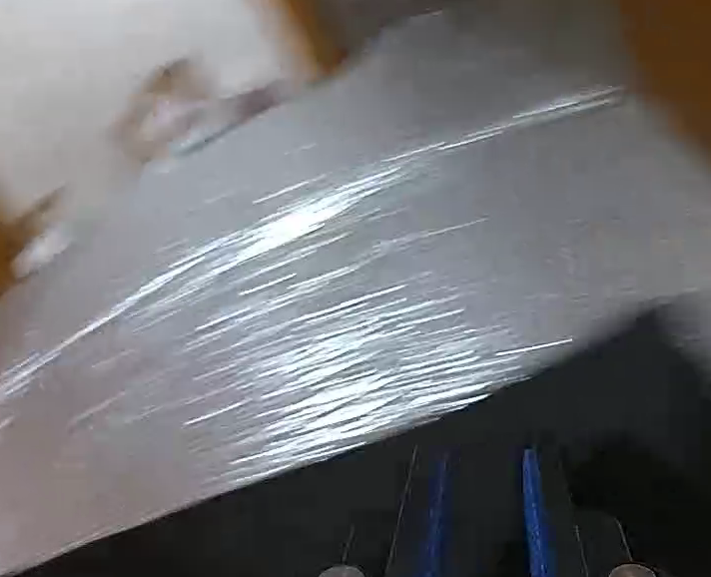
less depth (the spot at x=375, y=258 vs the spot at x=358, y=42) - the spot at x=375, y=258
the spot at x=358, y=42 ↔ the spot at x=501, y=4 distance - 0.42 m
far object the spot at x=469, y=325 vs the spot at x=501, y=4 - the spot at x=501, y=4
the spot at x=381, y=336 distance from viewpoint - 0.26 m
the spot at x=517, y=103 depth - 0.37 m
range to the spot at x=203, y=53 - 1.40 m
